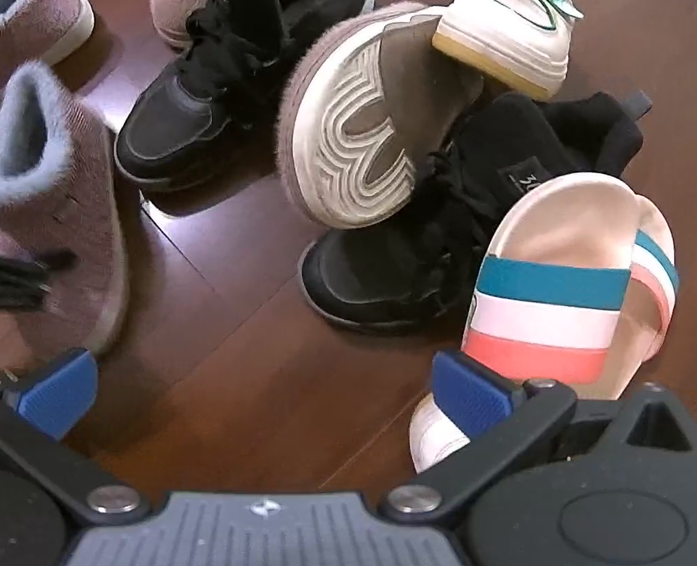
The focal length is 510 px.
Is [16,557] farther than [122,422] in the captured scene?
No

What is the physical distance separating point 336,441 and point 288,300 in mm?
122

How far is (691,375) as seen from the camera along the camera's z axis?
0.418 m

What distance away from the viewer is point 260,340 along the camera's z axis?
413 millimetres

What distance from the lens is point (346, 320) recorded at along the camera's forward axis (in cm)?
37.6

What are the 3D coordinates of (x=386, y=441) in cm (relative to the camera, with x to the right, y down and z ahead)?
(3.3, 12.8, 40.2)

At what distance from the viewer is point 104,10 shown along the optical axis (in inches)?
18.18

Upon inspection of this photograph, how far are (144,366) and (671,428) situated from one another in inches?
15.84

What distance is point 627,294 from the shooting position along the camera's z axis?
37.3cm

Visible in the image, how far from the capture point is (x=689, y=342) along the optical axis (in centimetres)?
42.3

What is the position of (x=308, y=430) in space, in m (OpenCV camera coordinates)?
(-0.029, 0.119, 0.403)

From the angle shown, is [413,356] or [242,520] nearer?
[242,520]

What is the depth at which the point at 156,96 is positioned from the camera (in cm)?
37.8

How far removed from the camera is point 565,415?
85mm

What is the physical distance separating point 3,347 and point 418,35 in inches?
17.52

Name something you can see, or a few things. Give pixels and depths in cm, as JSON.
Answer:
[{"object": "black sneaker", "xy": [223, 72], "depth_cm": 34.9}, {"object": "striped slide sandal", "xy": [567, 292], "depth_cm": 27.7}, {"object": "dark wooden floor", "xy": [223, 278], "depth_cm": 41.9}, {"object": "white sneaker", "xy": [512, 17], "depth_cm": 28.8}]

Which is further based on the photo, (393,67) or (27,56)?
(27,56)

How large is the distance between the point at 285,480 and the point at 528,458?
13.89 inches
